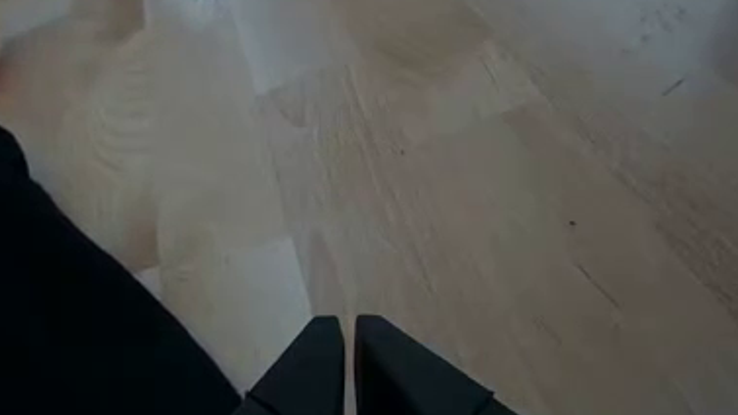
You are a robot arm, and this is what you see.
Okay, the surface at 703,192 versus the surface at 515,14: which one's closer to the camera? surface at 703,192
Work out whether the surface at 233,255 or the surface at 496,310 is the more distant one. surface at 233,255
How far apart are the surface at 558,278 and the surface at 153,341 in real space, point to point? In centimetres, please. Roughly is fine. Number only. 10
